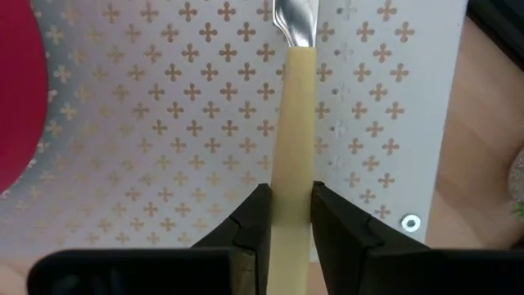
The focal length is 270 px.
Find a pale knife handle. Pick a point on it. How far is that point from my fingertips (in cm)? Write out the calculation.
Where the fingertips would meet: at (289, 195), depth ~ 10.9 cm
Pale knife handle: at (293, 152), depth ~ 10.0 cm
Forward = object depth - fingertip depth = 10.0 - 10.9 = -0.9 cm
Right of the fingertips ~ 0.1 cm
Down from the fingertips ~ -1.7 cm
Total distance = sqrt(forward**2 + right**2 + down**2) = sqrt((-0.9)**2 + 0.1**2 + (-1.7)**2) = 1.9 cm
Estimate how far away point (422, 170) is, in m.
0.116
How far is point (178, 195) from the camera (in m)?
0.123
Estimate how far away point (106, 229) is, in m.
0.129
